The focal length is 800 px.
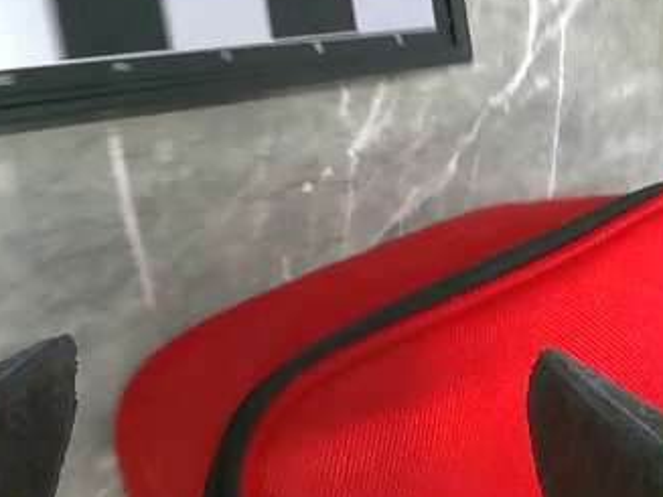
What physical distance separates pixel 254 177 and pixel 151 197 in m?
0.040

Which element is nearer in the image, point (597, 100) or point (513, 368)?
point (513, 368)

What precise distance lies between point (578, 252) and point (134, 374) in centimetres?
15.0

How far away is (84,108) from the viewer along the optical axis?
0.241 m

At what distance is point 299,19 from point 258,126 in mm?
41

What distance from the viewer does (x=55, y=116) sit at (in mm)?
254

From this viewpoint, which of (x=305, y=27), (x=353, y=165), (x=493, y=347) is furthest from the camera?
(x=353, y=165)

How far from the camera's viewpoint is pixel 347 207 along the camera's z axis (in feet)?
1.021

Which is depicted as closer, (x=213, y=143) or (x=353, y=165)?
(x=213, y=143)

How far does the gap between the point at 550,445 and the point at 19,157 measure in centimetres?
18.9

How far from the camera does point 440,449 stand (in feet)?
0.696

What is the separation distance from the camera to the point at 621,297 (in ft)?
0.797

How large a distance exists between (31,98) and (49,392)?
0.126 meters

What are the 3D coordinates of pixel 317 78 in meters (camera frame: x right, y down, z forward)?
(-0.005, -0.060, 0.280)

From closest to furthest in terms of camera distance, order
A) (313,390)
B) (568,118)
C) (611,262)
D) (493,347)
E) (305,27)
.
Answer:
1. (313,390)
2. (493,347)
3. (611,262)
4. (305,27)
5. (568,118)

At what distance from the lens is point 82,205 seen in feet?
0.852

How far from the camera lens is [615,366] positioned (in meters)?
0.241

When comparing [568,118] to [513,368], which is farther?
[568,118]

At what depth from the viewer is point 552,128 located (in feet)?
1.201

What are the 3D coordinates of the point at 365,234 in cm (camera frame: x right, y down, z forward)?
(1.4, -0.5, 31.6)

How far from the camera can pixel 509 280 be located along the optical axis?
22.3cm

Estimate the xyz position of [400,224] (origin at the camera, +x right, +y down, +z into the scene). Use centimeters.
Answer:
(2.8, -1.0, 32.4)

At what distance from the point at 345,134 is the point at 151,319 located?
10.3 cm
